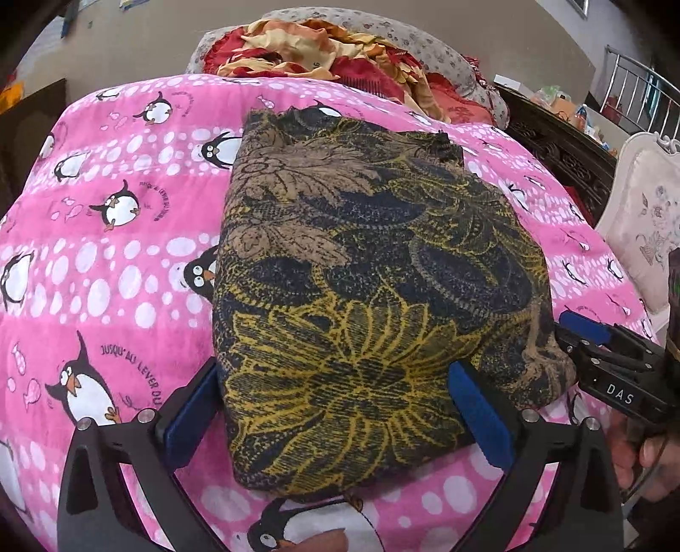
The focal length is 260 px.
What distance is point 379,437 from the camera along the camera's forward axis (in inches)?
3.06

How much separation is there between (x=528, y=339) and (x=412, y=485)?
96mm

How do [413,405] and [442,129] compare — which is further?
[442,129]

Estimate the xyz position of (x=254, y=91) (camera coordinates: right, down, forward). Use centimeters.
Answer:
(-9.5, -21.3, 21.9)

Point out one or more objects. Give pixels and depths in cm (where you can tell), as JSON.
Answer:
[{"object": "pale cushioned chair", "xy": [646, 221]}, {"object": "pink penguin blanket", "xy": [106, 254]}, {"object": "folded garment", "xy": [365, 297], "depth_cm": 10.5}]

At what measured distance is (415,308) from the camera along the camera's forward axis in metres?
0.106

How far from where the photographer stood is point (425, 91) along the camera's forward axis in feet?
2.218

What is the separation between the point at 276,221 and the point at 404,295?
68mm

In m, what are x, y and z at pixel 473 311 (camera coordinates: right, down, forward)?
(0.062, 0.013, 0.111)

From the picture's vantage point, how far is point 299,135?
21.4 centimetres

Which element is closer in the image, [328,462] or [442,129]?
[328,462]

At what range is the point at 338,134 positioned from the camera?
217 mm

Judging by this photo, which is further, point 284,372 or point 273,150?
point 273,150

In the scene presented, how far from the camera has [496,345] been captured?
4.23 inches

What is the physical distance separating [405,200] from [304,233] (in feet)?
0.229

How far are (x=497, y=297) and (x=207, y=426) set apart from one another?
0.146m

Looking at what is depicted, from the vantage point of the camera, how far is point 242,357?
0.277 ft

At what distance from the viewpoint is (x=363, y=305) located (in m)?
0.102
